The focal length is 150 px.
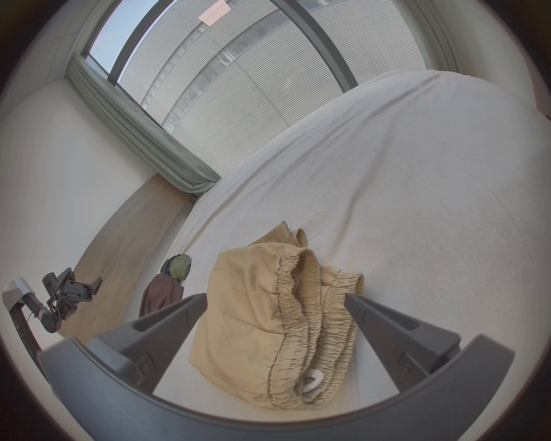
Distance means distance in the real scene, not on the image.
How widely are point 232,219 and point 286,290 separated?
0.375 metres

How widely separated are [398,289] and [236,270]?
0.218 m

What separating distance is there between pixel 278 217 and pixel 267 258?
0.133 meters

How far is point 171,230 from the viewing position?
1.078 meters

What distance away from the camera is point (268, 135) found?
1.100 meters

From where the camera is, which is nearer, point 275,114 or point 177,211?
point 275,114

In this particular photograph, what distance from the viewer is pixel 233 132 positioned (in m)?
1.079

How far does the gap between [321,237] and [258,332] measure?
6.02 inches

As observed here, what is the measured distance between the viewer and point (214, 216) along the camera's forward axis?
2.069ft

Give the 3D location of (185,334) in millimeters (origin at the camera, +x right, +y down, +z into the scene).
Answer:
(-48, 61, 60)

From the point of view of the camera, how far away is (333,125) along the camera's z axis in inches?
17.83

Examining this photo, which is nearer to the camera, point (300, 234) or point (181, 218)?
point (300, 234)

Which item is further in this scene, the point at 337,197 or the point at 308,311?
the point at 337,197

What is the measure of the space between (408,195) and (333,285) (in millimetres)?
156

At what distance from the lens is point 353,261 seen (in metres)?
0.162

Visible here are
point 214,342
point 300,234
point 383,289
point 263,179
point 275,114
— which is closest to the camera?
point 383,289

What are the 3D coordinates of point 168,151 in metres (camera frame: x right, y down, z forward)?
(-0.885, -0.578, 1.008)

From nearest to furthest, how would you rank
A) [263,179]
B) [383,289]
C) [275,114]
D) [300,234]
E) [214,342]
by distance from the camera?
[383,289]
[214,342]
[300,234]
[263,179]
[275,114]

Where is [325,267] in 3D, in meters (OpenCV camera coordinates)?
(0.060, 0.055, 0.167)

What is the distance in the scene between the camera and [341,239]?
190 millimetres

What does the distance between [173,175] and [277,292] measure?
1.372 metres

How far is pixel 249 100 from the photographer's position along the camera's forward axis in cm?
92.0

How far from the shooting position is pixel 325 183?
0.946 ft
